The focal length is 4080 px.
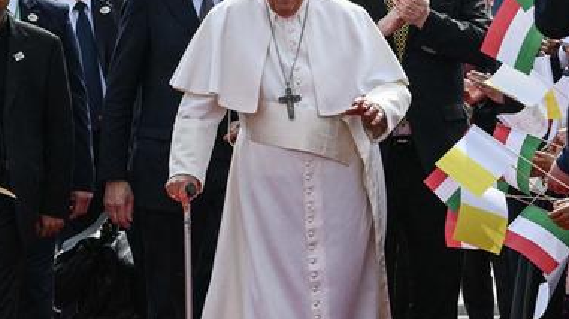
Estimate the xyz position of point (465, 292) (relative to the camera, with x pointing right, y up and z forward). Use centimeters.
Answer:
(95, -70, 2151)

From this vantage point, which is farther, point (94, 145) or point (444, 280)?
point (94, 145)

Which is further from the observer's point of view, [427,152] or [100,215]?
[100,215]

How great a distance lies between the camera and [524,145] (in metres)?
13.8

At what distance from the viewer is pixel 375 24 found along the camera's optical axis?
50.7ft

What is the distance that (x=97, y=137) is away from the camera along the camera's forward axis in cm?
2052

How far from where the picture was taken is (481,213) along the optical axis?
13890 mm

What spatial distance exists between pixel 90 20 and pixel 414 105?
18.0ft

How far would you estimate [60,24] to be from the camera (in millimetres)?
17857

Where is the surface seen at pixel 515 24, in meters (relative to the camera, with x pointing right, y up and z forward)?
(0.78, 0.46, 13.78)

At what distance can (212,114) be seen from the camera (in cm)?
1491

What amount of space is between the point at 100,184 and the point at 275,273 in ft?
9.08

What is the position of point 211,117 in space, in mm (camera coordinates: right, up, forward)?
(-268, 156, 14906)

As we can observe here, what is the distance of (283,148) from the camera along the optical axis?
14665 millimetres

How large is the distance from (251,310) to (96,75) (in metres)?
6.21

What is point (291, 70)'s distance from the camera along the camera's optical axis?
1471cm

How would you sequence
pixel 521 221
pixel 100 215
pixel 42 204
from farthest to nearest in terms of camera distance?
pixel 100 215 > pixel 42 204 > pixel 521 221

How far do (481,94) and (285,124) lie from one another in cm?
367

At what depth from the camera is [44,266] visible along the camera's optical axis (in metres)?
17.2

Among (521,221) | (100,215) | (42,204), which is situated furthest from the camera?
(100,215)

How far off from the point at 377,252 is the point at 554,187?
73cm

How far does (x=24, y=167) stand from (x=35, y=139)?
19 centimetres

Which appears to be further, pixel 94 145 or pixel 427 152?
pixel 94 145
